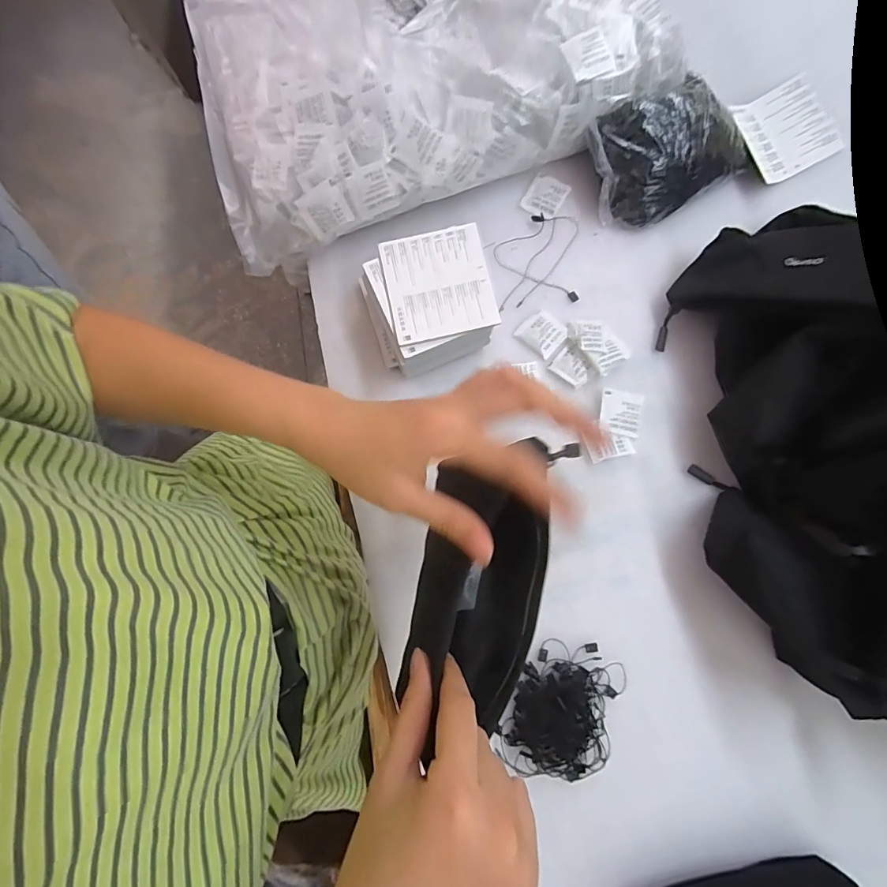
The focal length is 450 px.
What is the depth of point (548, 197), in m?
0.472
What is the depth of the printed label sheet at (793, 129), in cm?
46.8
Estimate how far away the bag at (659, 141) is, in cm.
44.3
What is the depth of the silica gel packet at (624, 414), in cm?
42.7
